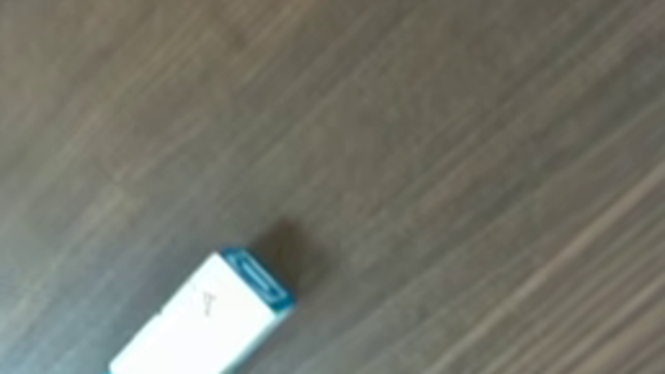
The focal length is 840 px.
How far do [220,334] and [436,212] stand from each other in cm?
8.5

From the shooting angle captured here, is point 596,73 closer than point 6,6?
Yes

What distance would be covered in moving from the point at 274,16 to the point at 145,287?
0.372 feet

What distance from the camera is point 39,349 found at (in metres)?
0.330

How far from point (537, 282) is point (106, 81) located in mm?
176

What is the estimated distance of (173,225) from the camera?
31.6 centimetres

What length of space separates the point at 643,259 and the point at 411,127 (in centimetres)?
8.5

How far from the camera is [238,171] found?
31.0cm

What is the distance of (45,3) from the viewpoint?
1.085 feet

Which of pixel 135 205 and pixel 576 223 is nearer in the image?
pixel 576 223

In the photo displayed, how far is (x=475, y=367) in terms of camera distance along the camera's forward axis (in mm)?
291

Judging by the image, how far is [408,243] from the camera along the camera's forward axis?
29.7cm

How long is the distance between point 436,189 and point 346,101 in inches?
1.73

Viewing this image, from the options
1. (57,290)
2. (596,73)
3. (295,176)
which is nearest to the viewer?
(596,73)

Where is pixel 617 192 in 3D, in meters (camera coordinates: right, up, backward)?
(0.089, -0.002, -0.282)

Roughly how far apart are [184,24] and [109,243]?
9.0 cm

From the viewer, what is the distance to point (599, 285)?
11.13 inches

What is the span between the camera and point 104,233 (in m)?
0.323

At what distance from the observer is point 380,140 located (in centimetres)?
29.9

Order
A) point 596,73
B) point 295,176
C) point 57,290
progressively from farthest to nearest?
point 57,290 > point 295,176 > point 596,73

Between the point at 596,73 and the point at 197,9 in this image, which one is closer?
the point at 596,73

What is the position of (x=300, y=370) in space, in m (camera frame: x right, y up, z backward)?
(-0.013, -0.067, -0.305)

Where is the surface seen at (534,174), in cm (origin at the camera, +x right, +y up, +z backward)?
(6.5, 0.4, -28.7)
